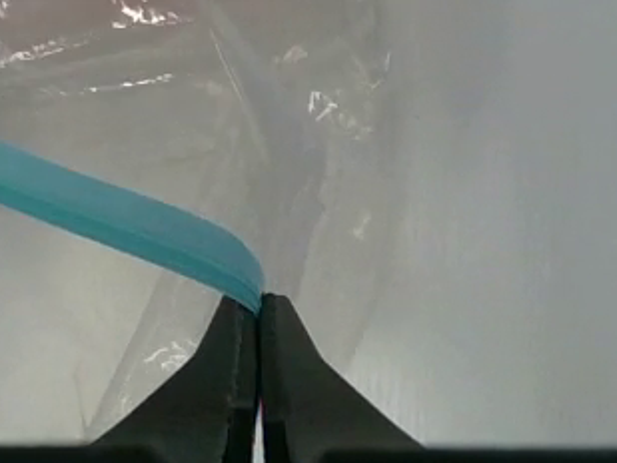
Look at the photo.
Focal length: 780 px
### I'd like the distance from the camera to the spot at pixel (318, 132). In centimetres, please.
35.6 cm

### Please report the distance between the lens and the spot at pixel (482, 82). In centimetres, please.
35.6 cm

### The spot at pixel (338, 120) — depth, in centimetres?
35.9 cm

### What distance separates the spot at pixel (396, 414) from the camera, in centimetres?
37.1 cm

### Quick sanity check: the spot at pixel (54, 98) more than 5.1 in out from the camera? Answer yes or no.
yes

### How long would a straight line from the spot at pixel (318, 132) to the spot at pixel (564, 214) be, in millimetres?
117 mm

